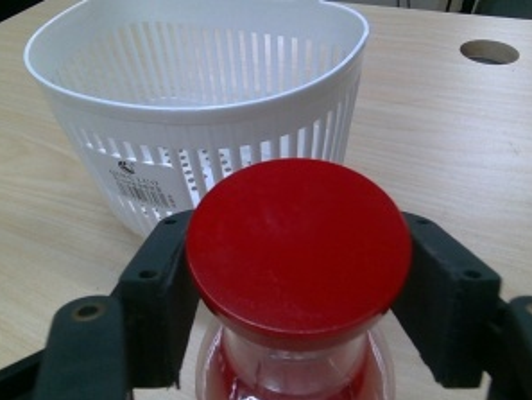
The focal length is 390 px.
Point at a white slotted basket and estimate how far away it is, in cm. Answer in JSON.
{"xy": [239, 147], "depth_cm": 14.9}
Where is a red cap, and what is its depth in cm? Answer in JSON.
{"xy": [296, 244], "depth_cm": 7.3}
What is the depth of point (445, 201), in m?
0.23
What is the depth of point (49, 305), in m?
0.20
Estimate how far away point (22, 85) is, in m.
0.37
